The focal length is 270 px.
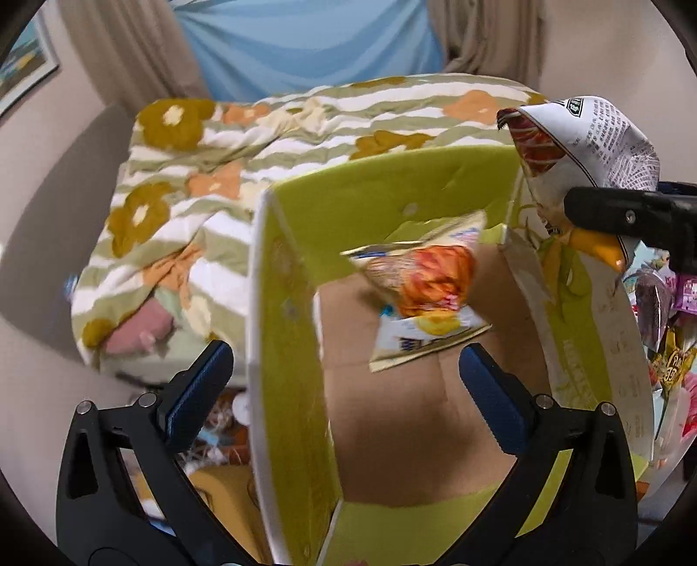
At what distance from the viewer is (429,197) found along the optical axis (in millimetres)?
237

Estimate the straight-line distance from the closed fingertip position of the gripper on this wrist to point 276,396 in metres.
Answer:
0.06

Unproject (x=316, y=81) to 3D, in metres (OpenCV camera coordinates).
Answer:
(-0.159, -0.945, 1.126)

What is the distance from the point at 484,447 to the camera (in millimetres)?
176

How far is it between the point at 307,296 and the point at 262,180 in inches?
21.37

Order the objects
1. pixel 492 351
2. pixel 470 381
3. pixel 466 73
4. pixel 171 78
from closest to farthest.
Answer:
pixel 470 381 → pixel 492 351 → pixel 171 78 → pixel 466 73

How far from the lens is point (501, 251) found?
0.27m

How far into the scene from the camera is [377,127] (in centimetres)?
73.7

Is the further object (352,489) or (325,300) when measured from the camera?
(325,300)

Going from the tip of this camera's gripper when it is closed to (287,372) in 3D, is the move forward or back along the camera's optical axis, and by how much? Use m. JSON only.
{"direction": "forward", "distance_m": 0.033}

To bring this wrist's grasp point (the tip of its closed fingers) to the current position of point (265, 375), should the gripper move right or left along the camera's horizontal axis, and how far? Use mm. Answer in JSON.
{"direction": "left", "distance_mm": 45}

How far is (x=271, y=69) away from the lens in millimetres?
1021

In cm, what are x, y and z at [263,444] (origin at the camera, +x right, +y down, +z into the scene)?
(-4.3, 9.0, 10.9)

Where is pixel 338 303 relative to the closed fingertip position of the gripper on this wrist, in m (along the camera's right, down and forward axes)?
(-0.008, 0.002, 0.140)

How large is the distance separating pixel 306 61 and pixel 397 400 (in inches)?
55.54

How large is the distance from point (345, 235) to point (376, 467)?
0.22 meters

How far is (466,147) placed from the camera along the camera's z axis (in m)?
0.20

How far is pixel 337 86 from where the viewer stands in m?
0.88

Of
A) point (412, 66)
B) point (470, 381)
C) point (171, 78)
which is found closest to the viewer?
point (470, 381)

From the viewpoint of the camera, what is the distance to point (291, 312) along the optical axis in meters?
0.20

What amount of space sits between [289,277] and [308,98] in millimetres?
911

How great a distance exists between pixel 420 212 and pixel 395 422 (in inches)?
7.75

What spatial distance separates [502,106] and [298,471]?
1.09m

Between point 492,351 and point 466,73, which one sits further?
point 466,73

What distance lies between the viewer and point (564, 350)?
17.9cm

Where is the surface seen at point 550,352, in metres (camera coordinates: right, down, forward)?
(0.202, 0.086, 0.200)

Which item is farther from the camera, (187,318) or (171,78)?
(171,78)
